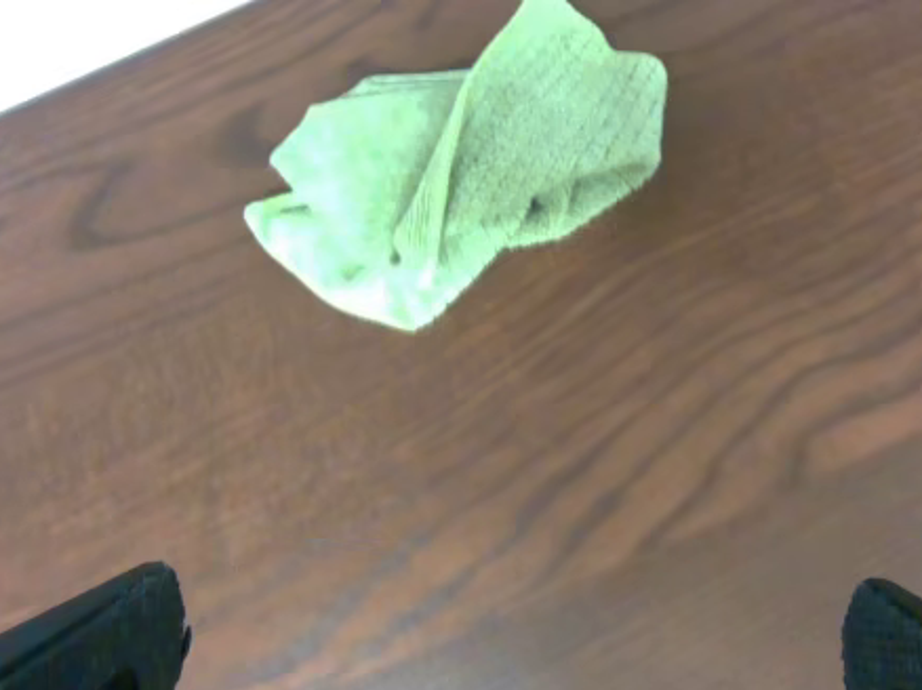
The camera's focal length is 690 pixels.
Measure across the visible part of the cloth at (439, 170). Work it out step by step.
Real size ≈ 18.6 cm
Edges: (287, 267), (625, 52)
Apparent size = √((625 - 287)² + (267 - 52)²) = 401 px
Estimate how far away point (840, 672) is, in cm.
27.1
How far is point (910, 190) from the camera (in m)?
0.31
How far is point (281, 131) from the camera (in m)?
0.35
